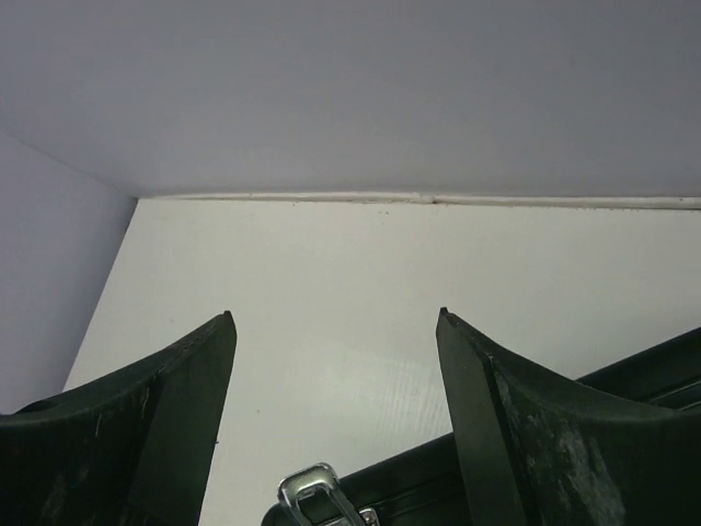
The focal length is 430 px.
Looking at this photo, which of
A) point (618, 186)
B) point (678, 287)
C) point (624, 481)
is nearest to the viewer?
point (624, 481)

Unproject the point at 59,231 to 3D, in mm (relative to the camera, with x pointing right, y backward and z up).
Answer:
(-525, -760, 60)

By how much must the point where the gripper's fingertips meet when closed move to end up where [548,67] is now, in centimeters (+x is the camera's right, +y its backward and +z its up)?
(12.8, -11.6, 14.3)

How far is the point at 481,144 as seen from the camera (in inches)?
14.60

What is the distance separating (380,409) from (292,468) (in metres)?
0.121

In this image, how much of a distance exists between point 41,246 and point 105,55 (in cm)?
50.8

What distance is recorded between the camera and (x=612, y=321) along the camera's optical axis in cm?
35.7

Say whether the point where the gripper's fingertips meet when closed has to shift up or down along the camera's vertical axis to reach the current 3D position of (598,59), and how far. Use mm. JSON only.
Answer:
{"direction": "up", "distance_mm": 141}

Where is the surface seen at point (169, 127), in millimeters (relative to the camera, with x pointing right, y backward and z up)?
(-216, -500, 161)

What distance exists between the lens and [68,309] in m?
0.783

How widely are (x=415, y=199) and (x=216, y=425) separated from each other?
411 mm

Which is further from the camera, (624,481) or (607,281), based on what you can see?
(607,281)

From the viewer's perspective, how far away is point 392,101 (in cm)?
34.3

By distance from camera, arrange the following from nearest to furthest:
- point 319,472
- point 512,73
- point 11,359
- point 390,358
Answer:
point 319,472 < point 512,73 < point 390,358 < point 11,359

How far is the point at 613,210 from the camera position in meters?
0.386

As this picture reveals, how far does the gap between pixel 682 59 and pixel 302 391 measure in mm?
433

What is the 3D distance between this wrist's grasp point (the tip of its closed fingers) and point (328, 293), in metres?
0.368

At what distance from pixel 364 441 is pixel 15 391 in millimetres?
659

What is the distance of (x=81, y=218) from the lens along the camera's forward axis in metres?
0.787

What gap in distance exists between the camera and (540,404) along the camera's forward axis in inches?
2.77

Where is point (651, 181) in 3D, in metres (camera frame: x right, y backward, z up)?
(0.252, -0.359, 0.071)

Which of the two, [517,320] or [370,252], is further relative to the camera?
[370,252]

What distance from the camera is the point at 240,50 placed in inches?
12.77

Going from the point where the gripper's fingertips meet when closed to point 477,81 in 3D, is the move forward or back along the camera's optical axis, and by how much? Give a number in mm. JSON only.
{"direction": "forward", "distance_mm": 146}

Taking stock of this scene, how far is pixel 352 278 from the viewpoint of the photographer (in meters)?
0.505

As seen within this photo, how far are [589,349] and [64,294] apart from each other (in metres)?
0.836

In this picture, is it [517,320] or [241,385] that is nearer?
[517,320]
